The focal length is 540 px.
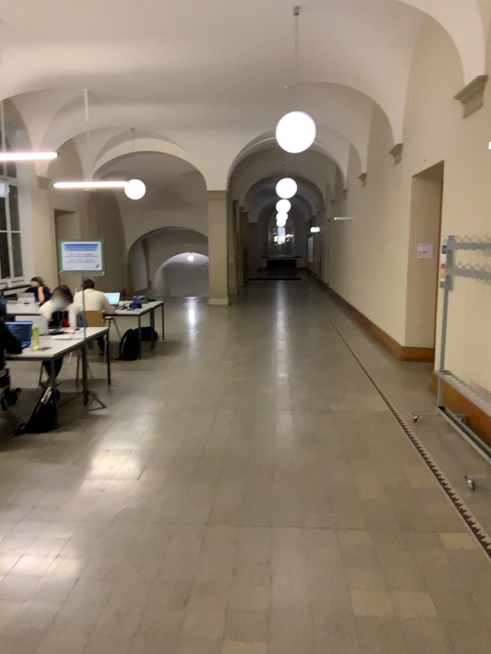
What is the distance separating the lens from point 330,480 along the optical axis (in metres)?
4.01

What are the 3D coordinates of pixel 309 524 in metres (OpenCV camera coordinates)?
(0.41, 1.28, 3.39)

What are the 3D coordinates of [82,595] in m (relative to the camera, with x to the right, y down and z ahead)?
(-0.80, 1.36, 2.68)

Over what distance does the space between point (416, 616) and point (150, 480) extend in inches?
82.1

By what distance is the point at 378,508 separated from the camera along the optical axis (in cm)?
358

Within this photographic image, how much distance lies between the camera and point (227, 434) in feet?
16.0

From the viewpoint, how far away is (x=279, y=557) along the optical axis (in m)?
3.02

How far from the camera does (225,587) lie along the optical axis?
276cm

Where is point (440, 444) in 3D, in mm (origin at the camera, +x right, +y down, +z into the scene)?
(1657, 1059, 4598)

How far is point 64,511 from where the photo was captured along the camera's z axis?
3531mm

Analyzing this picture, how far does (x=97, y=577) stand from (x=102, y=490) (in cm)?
103

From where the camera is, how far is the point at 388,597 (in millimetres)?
2670

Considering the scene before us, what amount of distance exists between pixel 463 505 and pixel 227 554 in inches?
64.2

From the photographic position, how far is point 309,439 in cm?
477

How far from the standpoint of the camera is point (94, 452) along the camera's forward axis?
450 centimetres
